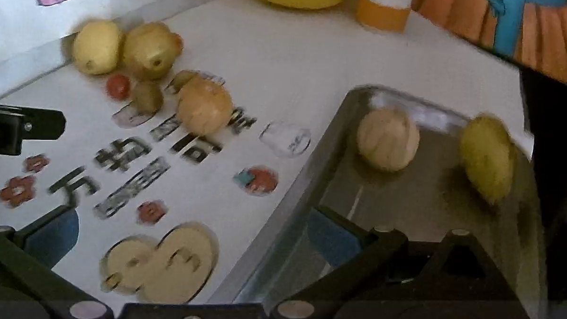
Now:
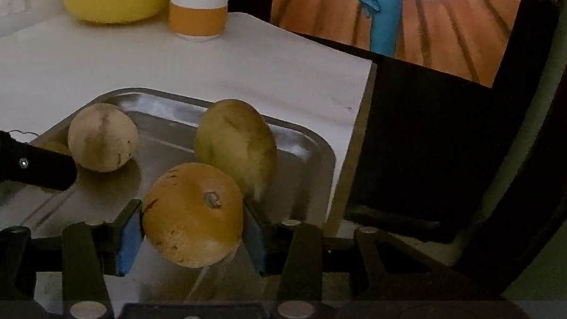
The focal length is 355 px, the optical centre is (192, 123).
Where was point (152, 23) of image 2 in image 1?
[335, 12]
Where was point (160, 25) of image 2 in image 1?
[342, 14]
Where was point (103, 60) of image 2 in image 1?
[317, 50]
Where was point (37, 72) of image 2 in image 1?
[258, 57]
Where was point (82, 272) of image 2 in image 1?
on the gripper
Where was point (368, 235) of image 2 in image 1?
on the gripper
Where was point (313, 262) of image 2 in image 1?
on the gripper
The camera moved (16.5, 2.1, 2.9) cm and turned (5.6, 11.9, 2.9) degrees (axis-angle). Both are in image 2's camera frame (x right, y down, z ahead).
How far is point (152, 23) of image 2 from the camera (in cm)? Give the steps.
Match in image 1: (335, 12)
Lens distortion: too large to triangulate
Estimated depth: about 52.0 cm
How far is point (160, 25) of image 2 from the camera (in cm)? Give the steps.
Match in image 1: (342, 14)
Lens distortion: too large to triangulate
Estimated depth: about 51.1 cm
